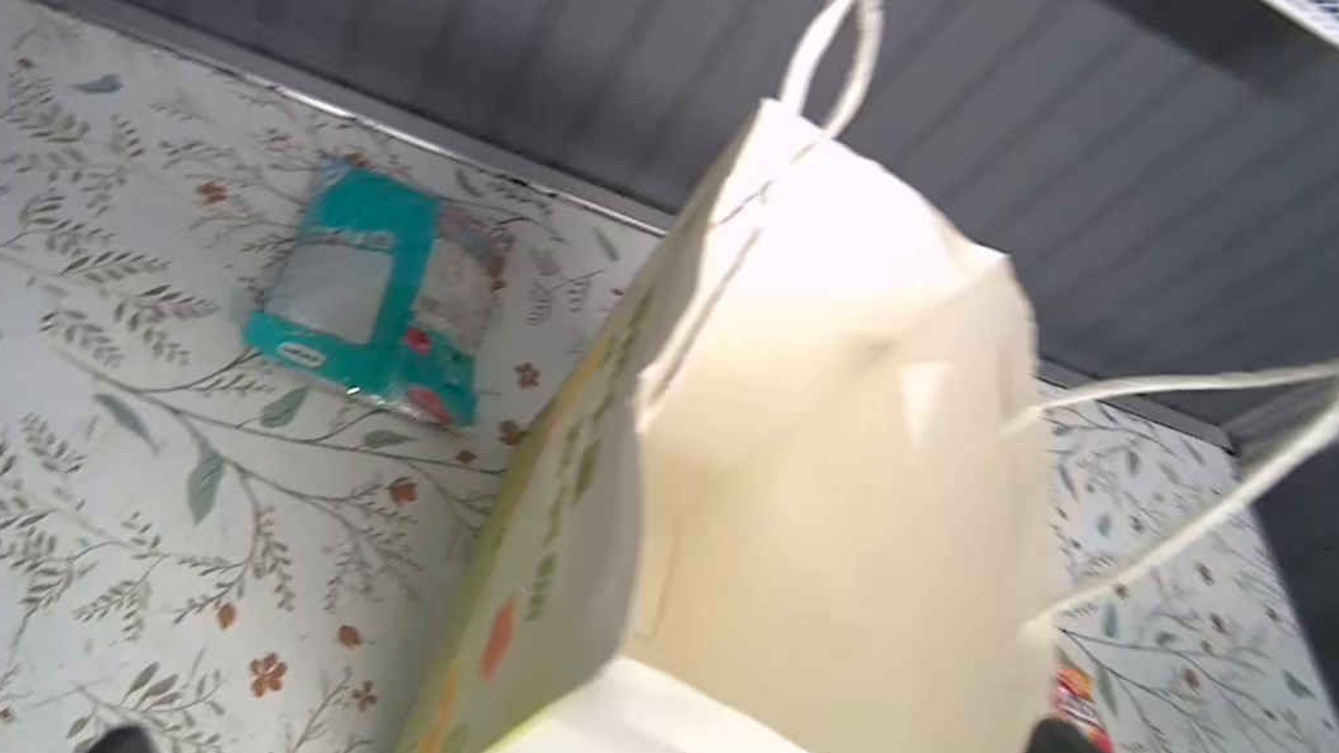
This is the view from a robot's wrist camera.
(1) If the camera pans right, will the teal packet seen at (372, 318) drift toward the middle of the frame? Format: JSON
Solution: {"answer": "no"}
(2) Which direction, right or left, would you tug the teal packet seen at (372, 318) to get it nearer the middle of the image? Format: JSON
Solution: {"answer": "right"}
